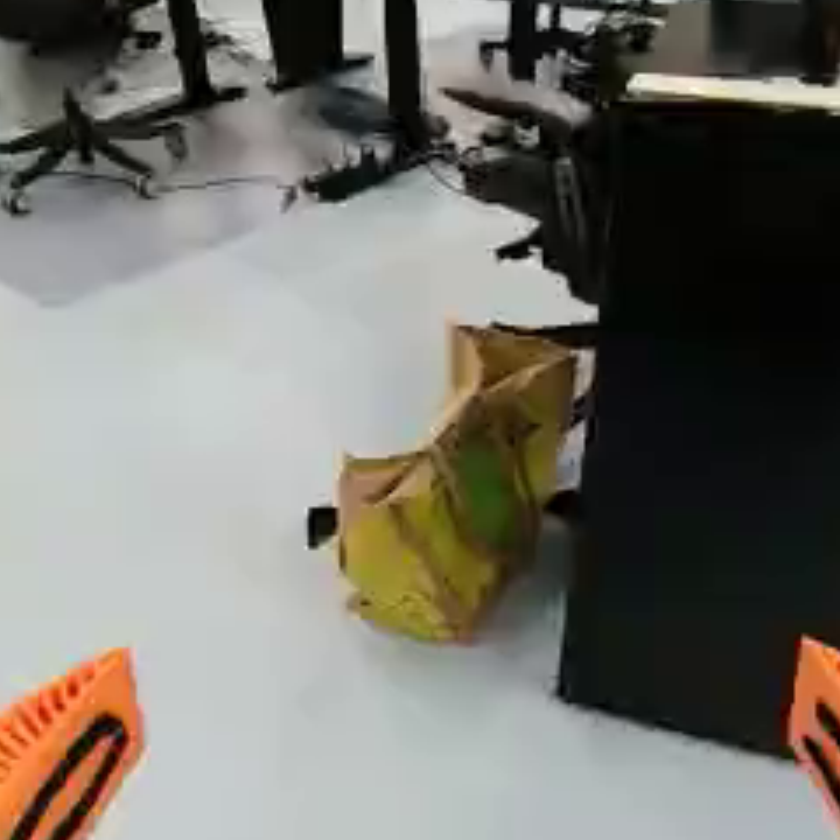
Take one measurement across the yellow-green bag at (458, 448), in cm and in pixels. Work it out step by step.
Physical span ~ 48.2 cm
Opposite edges: (396, 627), (500, 330)
Span in the image = sqrt((500 - 396)**2 + (627 - 330)**2) = 315 px
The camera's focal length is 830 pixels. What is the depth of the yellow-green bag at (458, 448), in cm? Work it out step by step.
Depth = focal length * physical span / span in the image = 830 * 48.2 / 315 = 127.0 cm
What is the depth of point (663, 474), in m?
0.858
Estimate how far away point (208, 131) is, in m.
3.007
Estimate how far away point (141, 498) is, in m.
1.468
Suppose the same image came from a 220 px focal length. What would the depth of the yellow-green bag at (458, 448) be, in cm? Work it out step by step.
Depth = focal length * physical span / span in the image = 220 * 48.2 / 315 = 33.7 cm
